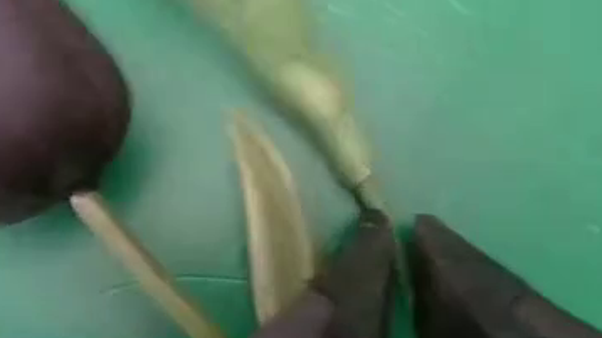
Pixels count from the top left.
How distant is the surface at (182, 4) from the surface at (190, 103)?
2.0 centimetres
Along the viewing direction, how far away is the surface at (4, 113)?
7.5 centimetres
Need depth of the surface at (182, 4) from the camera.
10.5 centimetres
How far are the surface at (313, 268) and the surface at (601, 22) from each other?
8.9 centimetres
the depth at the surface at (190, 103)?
10.3 centimetres
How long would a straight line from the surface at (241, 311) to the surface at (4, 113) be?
5.0 centimetres
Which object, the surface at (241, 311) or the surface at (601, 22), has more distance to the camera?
the surface at (601, 22)
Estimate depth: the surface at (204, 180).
10.1 centimetres
